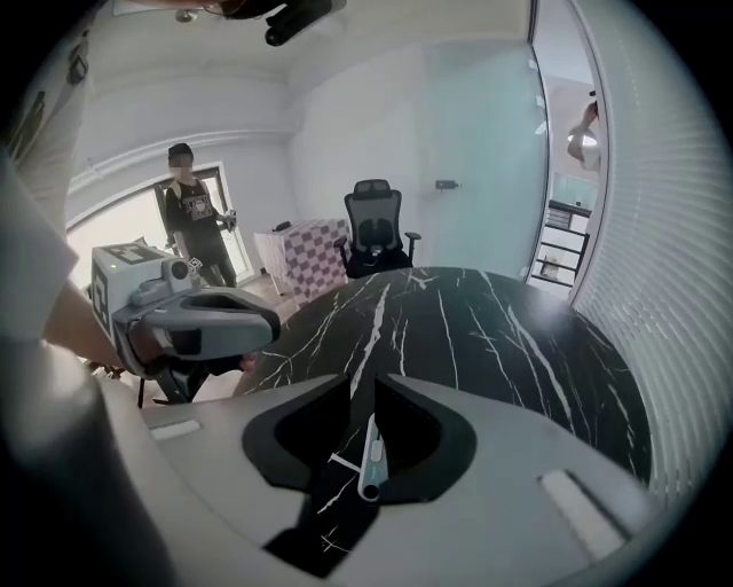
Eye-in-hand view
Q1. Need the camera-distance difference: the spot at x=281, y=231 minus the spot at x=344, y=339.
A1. 1.08 meters.

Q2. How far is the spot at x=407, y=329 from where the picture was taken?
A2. 0.34 meters.

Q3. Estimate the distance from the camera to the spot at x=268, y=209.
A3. 2.43 meters.

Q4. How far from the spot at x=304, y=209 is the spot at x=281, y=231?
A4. 1.44 meters.

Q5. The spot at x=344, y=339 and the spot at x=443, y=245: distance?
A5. 1.63 meters.

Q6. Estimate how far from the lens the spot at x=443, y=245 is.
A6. 1.64 meters.

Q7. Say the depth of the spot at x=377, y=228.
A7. 1.63 meters.

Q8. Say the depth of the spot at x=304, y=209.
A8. 2.59 meters.

